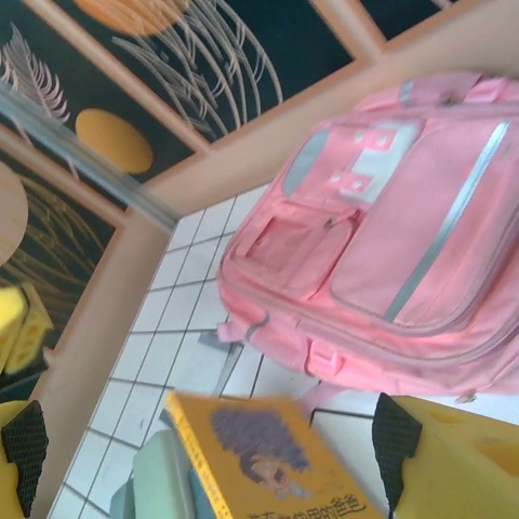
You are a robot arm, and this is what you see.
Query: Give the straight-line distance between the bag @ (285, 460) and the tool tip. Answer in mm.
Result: 324 mm.
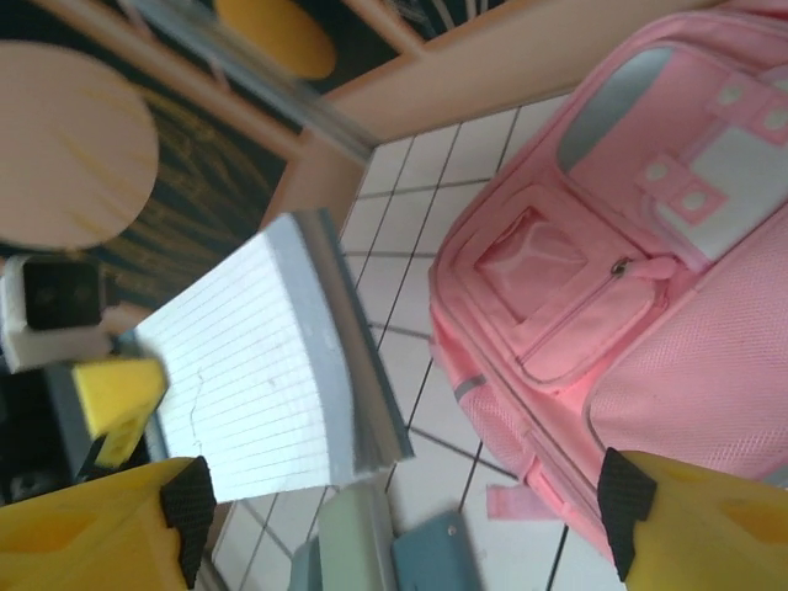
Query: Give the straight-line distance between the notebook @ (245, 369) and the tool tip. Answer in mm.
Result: 111 mm.
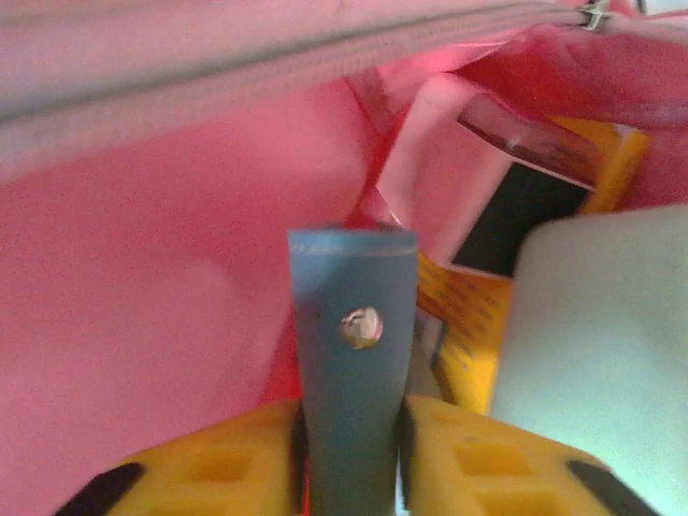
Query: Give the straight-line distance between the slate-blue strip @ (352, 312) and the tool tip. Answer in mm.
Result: 34 mm.
